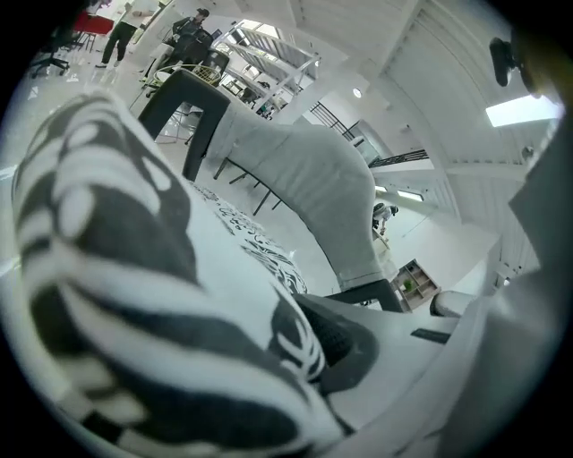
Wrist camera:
[request] Check which of the surface at x=243, y=108 and the surface at x=406, y=279 is farther from the camera. Answer in JSON.
[reply] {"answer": "surface at x=406, y=279"}
[request] what depth is the surface at x=410, y=241 at
(Unit: feet) Answer in JSON.
[reply] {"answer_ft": 8.3}
[request] At what distance from the camera does the surface at x=316, y=262 appear, in feet? Answer in JSON.
[reply] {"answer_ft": 5.5}
[request] The surface at x=366, y=288 is how far from the camera, in feet? Answer in JSON.
[reply] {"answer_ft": 0.8}
[request] Along the viewing direction, how far away is the surface at x=403, y=255, in feet? Answer in JSON.
[reply] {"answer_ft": 8.1}
[request] how far the surface at x=410, y=241 from the surface at x=243, y=108
(Unit: feet) Answer in JSON.
[reply] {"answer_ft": 12.8}
[request] How far away does the surface at x=329, y=211 sit from the point where this was shot, in feet? Answer in JSON.
[reply] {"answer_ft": 1.2}
